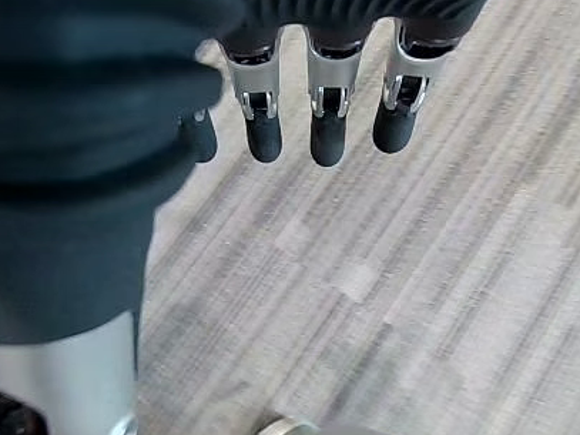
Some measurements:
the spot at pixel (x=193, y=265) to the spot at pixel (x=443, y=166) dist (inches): 14.9
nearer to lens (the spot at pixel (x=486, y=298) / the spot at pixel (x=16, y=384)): spot at pixel (x=16, y=384)
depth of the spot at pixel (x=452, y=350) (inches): 23.0
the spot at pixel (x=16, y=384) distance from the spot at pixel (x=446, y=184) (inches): 25.4
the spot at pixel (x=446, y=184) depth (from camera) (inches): 25.4
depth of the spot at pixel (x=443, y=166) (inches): 25.7
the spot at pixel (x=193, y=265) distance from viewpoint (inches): 23.8
